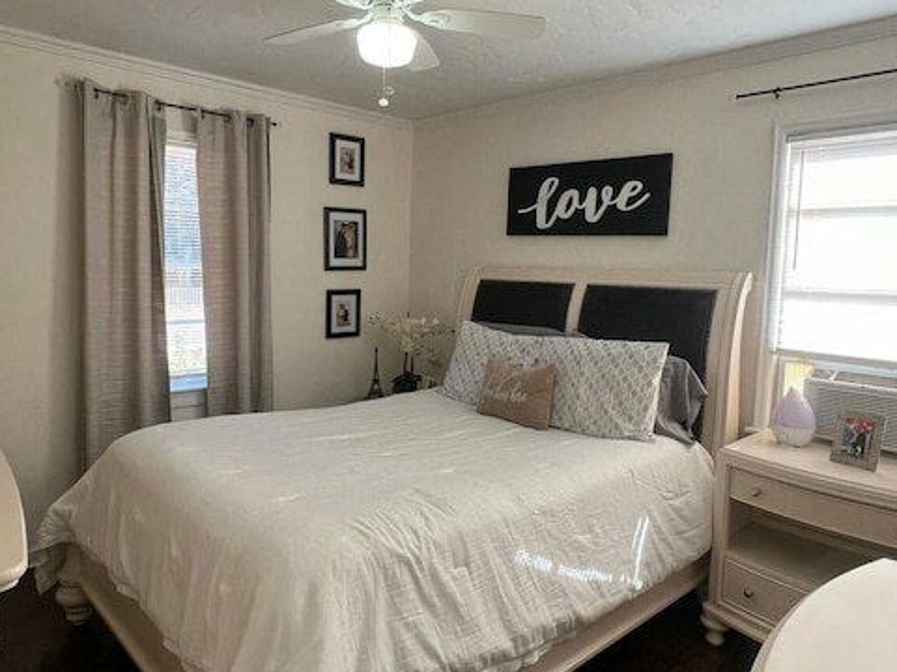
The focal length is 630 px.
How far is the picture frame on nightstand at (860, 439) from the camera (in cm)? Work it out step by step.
Opposite edges: (857, 415), (857, 467)
Real size: about 19.5 cm
Apparent size = 467 - 415 = 52 px
Depth = focal length * real size / apparent size = 630 * 19.5 / 52 = 236.2 cm
